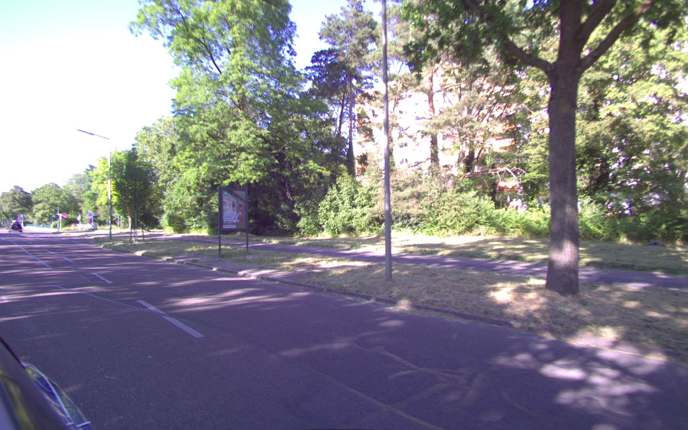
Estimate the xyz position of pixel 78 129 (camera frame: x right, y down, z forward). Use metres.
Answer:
(-20.86, -6.57, 28.67)

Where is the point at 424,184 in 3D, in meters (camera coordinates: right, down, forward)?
(5.29, -1.80, 22.11)

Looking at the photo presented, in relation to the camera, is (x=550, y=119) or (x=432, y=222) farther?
(x=432, y=222)

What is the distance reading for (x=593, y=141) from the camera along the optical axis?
57.7ft

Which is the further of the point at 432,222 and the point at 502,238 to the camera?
the point at 432,222

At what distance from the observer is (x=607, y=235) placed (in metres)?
19.1

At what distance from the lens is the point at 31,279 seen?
9376 millimetres

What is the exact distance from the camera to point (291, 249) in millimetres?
17927

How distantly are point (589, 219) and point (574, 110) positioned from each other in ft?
54.1

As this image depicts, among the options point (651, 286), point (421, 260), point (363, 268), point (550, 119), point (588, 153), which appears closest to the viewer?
point (550, 119)

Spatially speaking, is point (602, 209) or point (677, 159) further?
point (602, 209)

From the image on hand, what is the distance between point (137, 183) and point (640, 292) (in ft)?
87.7

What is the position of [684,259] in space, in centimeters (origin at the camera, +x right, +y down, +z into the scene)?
(1058, 135, 1092)

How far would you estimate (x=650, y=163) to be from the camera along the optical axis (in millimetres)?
17805

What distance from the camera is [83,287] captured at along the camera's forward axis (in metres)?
8.18

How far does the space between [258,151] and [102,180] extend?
43485 millimetres

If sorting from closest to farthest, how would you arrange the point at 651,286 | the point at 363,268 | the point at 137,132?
the point at 651,286, the point at 363,268, the point at 137,132

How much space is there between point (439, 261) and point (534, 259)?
310 cm

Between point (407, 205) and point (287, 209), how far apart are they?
1127 cm

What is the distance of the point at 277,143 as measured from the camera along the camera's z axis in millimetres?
31265

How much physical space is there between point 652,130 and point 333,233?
1890cm

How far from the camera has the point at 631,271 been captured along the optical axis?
961cm

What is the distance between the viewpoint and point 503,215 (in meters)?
21.2
